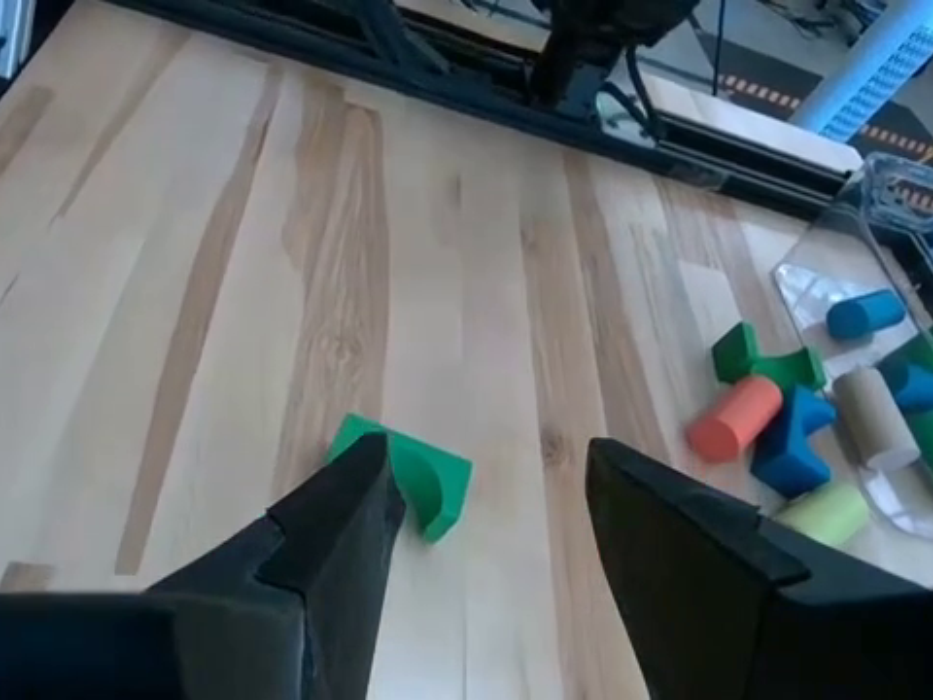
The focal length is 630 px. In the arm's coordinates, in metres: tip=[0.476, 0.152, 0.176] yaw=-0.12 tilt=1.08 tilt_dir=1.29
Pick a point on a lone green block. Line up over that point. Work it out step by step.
Lone green block: at (407, 479)
Where the gripper would land: (329, 687)
Error right in the picture ≈ 0.023 m
Error up in the picture ≈ 0.083 m
Picture right, in the arm's axes = (cos(yaw), sin(yaw)) = (cos(-0.12), sin(-0.12)) = (0.993, -0.120)
Picture up, in the arm's axes = (-sin(yaw), cos(yaw)) = (0.120, 0.993)
Move = error right × picture right + error up × picture up = 0.023 × (0.993, -0.120) + 0.083 × (0.120, 0.993) = (0.033, 0.080) m
New position = tip + move = (0.476, 0.152) + (0.033, 0.080) = (0.509, 0.232) m
Distance to move = √(0.033² + 0.080²) = 0.087 m
Lined up already (within 0.02 m)? 0.087 ≥ 0.02, so no
